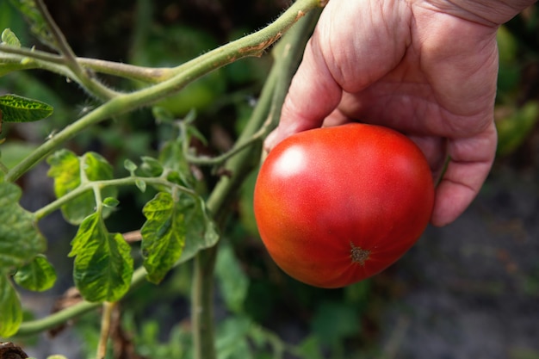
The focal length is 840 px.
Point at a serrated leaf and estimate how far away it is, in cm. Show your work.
Pixel: (162, 235)
Edges: (157, 282), (166, 192)
Apparent span = √((166 - 157)² + (282 - 192)²) = 90 px
Physical span ≈ 4.8 cm
Distance from the camera = focal length × physical span / apparent span = 840 × 4.8 / 90 = 44.8 cm
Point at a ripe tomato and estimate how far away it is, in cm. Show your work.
Pixel: (343, 202)
Edges: (260, 235), (429, 168)
Apparent span = √((429 - 260)² + (235 - 168)²) = 182 px
Physical span ≈ 9.4 cm
Distance from the camera = focal length × physical span / apparent span = 840 × 9.4 / 182 = 43.4 cm
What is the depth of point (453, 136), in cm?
51.4
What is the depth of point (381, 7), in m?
0.44
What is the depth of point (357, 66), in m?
0.46
